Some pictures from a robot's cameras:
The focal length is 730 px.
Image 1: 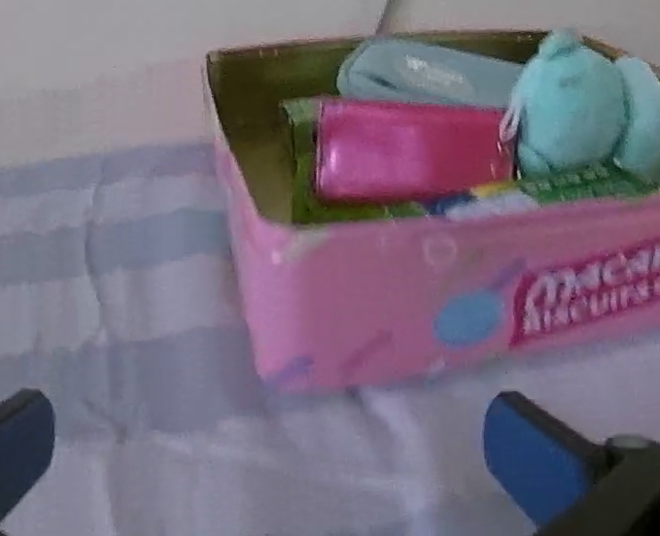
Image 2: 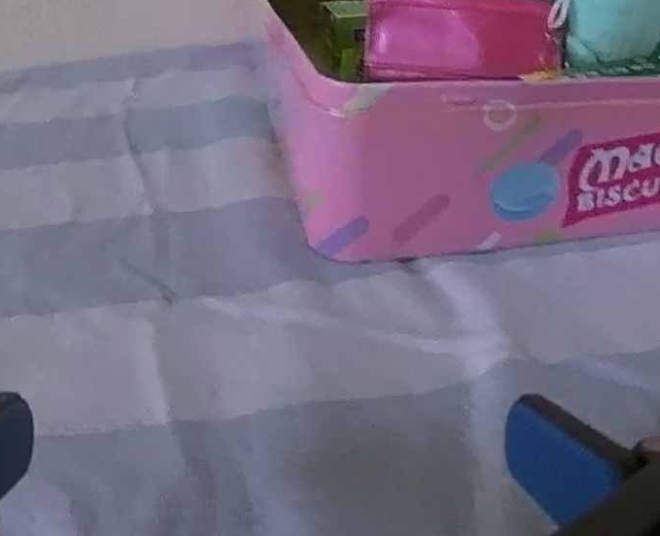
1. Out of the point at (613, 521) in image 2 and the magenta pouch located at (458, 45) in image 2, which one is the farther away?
the magenta pouch located at (458, 45) in image 2
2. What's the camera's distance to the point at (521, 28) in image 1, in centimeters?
58 cm
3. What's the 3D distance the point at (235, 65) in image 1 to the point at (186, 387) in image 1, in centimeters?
29 cm
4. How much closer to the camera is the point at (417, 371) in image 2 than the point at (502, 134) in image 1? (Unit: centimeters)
12 cm
